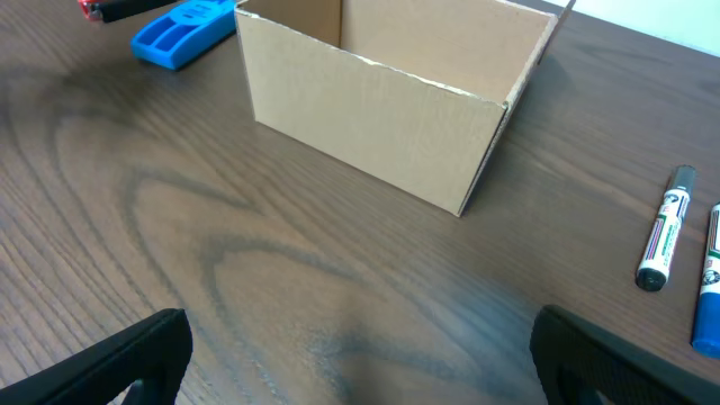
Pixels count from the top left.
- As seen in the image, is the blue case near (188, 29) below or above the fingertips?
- above
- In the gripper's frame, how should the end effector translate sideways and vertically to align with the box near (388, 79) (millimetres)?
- 18 millimetres right / 47 millimetres up
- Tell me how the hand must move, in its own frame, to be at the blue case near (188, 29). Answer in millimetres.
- 173 millimetres left / 77 millimetres up / 333 millimetres forward
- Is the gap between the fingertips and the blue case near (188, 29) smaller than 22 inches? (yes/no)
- yes
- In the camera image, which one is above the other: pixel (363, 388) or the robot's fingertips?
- the robot's fingertips
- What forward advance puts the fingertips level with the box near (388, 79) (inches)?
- 6.1 inches
